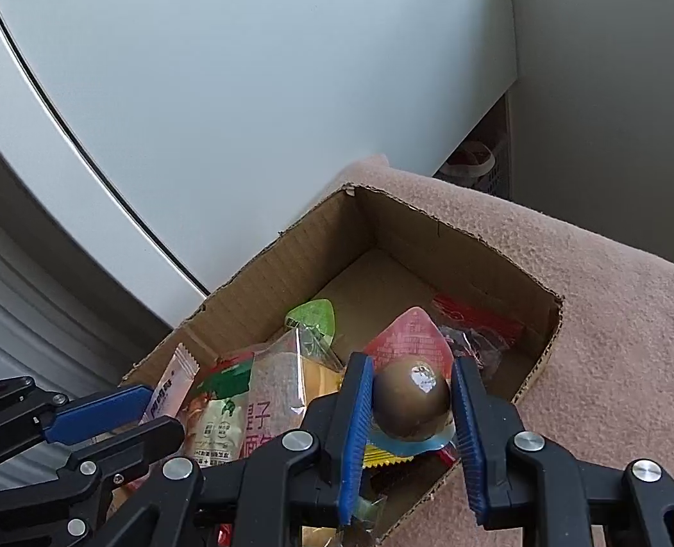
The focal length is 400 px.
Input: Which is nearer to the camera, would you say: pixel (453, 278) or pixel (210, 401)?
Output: Pixel (210, 401) is closest.
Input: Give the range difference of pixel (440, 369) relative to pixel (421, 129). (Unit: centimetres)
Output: Depth difference is -33.6 centimetres.
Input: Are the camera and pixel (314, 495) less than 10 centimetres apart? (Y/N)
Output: Y
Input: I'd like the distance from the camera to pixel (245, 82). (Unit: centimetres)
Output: Roughly 26.8 centimetres from the viewpoint.
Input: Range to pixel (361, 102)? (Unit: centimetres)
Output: Roughly 36.5 centimetres.
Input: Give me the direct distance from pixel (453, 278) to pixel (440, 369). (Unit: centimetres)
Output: Looks like 12.5 centimetres.
